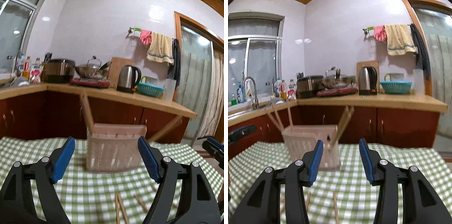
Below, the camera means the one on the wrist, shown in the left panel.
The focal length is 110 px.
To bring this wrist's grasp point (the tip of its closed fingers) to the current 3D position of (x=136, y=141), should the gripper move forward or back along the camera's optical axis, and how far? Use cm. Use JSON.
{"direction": "forward", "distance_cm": 14.0}

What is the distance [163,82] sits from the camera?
1.080 meters

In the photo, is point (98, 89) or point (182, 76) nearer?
point (98, 89)

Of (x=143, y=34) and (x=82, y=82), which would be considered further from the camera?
(x=143, y=34)

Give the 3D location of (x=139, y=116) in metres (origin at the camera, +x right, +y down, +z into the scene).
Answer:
(0.176, 0.029, 0.658)

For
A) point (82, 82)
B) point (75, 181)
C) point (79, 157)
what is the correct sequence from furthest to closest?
point (82, 82), point (79, 157), point (75, 181)

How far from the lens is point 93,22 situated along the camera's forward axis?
3.266 feet

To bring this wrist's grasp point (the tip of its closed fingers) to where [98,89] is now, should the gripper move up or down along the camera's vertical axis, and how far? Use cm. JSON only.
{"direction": "up", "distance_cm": 19.3}

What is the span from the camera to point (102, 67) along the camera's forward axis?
2.302 ft

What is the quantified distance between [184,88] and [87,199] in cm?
166.4

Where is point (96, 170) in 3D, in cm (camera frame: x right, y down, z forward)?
(-4.5, 17.5, 28.2)

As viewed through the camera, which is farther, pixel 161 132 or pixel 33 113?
pixel 33 113

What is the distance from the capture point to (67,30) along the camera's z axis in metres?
1.067

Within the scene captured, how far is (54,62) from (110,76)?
1.984 ft

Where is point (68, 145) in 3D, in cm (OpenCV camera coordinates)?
(-4.2, 3.3, 9.5)

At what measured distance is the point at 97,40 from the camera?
1.065 m

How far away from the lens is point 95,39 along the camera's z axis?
1.068 m

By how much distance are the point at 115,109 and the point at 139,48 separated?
0.845 m

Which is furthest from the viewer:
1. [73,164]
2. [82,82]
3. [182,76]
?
[182,76]

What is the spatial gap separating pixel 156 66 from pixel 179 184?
1136mm

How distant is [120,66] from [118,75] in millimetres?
105

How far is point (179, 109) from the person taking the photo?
0.587 metres

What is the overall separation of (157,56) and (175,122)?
981 mm

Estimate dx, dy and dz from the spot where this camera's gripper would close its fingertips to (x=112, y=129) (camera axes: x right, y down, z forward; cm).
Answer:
(0.9, 1.6, 17.7)

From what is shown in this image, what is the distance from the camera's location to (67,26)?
1049mm

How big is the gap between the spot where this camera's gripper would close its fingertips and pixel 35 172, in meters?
0.092

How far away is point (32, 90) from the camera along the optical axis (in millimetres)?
542
